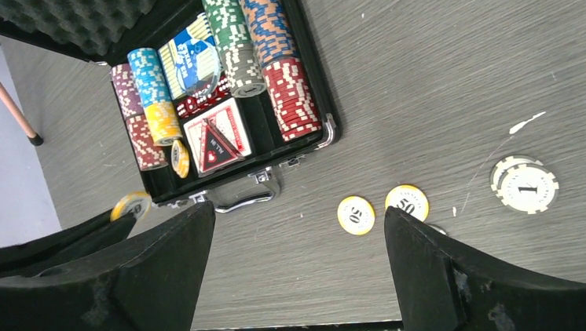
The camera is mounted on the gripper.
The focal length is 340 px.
**camera to pixel [115, 40] distance pls
(Unit: centimetres) Reply in plain English.**
Depth: 44.1 centimetres.

**what's the real distance pixel [365, 196] to pixel [503, 16]
(Unit: centimetres) Reply in plain English.**
Straight line: 18.7 centimetres.

**Which sits closer to the camera, pixel [503, 16] or pixel [365, 196], in this frame? Reply in plain English.**
Pixel [503, 16] is in front.

**In this photo, does pixel [342, 297] lie less than 60 centimetres from the point the shot was taken from? Reply YES or NO.**
YES.

**depth of pixel [225, 212]
(Unit: centimetres) Reply in plain English.**
Approximately 43.2 centimetres.

**Can you measure pixel [115, 40] to pixel [342, 297] (centimetres)? Reply in plain English.**
Looks like 41.9 centimetres.

